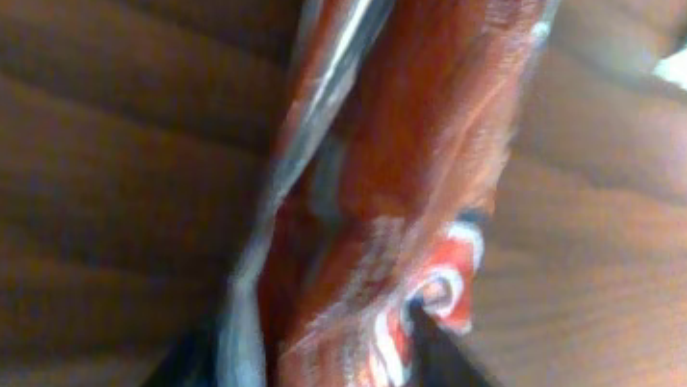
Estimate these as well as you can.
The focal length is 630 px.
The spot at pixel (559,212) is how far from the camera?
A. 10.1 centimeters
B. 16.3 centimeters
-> B. 16.3 centimeters
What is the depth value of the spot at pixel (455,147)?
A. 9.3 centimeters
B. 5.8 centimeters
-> A. 9.3 centimeters
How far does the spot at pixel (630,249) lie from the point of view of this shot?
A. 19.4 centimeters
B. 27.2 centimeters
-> A. 19.4 centimeters
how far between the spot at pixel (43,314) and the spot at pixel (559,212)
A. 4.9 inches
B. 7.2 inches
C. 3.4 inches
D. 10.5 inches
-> A. 4.9 inches
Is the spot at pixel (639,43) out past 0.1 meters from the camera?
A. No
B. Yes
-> B. Yes
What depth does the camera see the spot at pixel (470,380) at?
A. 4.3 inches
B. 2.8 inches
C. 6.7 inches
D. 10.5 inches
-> B. 2.8 inches
